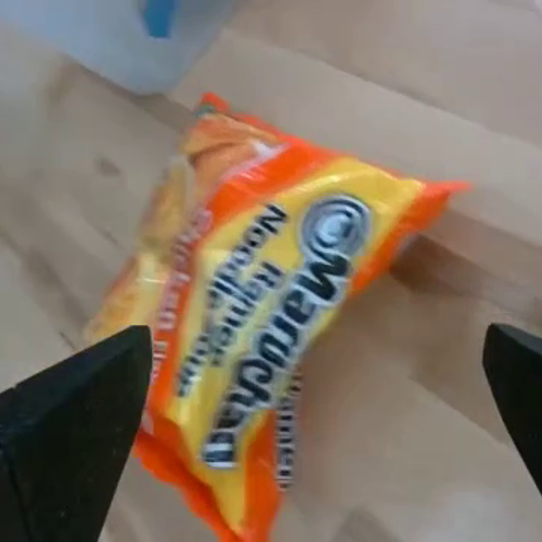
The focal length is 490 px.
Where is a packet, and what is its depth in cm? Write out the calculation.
Pixel: (280, 220)
Edge pixels: (151, 470), (328, 150)
Size in the image = sqrt((328 - 151)^2 + (470 - 150)^2) = 366 px
Physical size: about 12.3 cm
Depth = focal length * physical size / size in the image = 490 * 12.3 / 366 = 16.5 cm
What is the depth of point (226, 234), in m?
0.160
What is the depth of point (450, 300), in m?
0.165
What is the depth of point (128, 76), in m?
0.240
